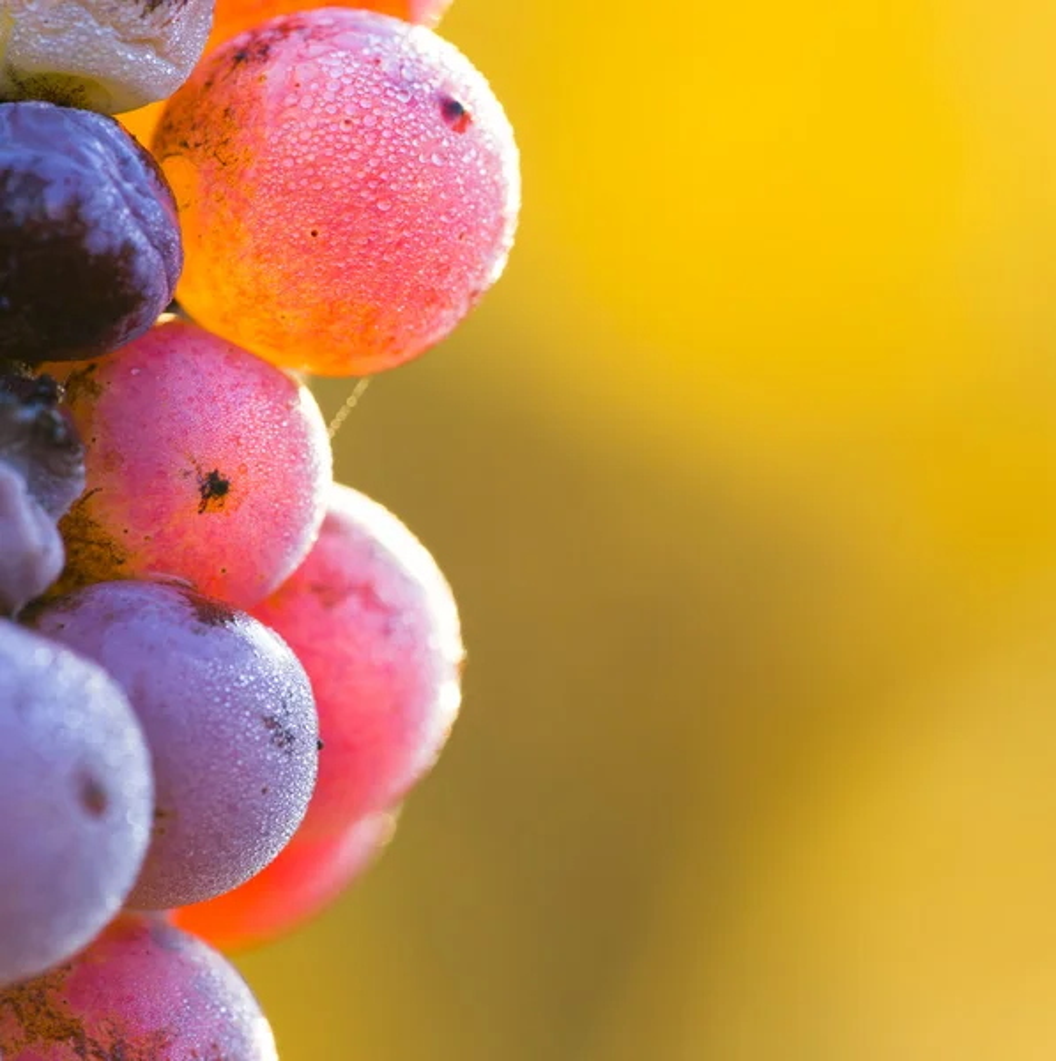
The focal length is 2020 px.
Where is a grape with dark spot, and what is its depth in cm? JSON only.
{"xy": [202, 727], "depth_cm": 7.2}
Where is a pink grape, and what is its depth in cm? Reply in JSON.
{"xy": [372, 656], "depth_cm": 8.7}
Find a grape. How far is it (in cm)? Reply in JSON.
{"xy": [338, 190], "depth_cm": 7.8}
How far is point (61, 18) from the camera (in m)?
0.074
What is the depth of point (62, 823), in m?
0.065
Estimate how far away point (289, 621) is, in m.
0.088
